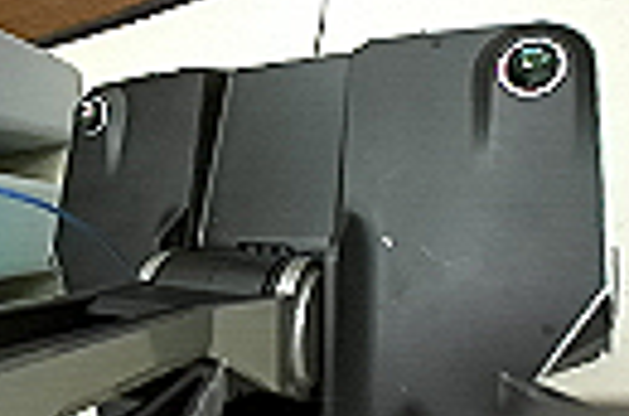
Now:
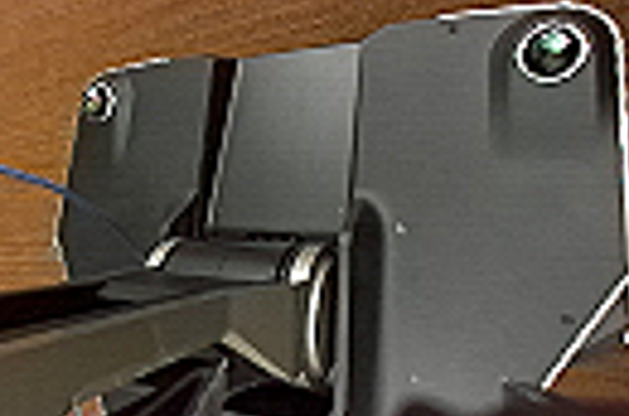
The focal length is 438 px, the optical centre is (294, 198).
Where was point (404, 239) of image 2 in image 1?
[389, 252]
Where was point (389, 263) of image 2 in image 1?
[376, 276]
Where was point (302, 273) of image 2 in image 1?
[287, 287]
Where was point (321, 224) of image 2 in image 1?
[310, 235]
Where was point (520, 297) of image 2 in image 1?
[503, 308]
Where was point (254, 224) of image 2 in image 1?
[244, 234]
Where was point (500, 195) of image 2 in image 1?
[483, 208]
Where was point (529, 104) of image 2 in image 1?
[511, 117]
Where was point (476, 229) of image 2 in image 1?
[460, 242]
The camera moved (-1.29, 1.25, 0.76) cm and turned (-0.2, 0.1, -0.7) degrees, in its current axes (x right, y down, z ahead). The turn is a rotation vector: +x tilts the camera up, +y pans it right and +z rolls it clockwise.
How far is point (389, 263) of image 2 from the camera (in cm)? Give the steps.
Same point in image 1: (376, 276)
Lens distortion: small
With the camera's turn undone = (376, 276) rotated by (0.2, -0.1, 0.7) degrees = (374, 275)
Shift in x = 374 - 389 = -15 px
Pixels from centre = 374 - 294 = 80 px
Depth = (focal length * move right - pixels from centre * move ahead) / shift = (438 * (-1.29) - 80 * 0.76) / (-15) = (-565.02 - 60.8) / (-15) = -625.82 / (-15) = 41.7 cm
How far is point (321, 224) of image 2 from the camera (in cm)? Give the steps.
Same point in image 1: (310, 235)
Lens distortion: small
With the camera's turn undone = (310, 235) rotated by (0.2, -0.1, 0.7) degrees = (309, 234)
Shift in x = 309 - 321 = -12 px
Pixels from centre = 309 - 294 = 15 px
Depth = (focal length * move right - pixels from centre * move ahead) / shift = (438 * (-1.29) - 15 * 0.76) / (-12) = (-565.02 - 11.4) / (-12) = -576.42 / (-12) = 48.0 cm
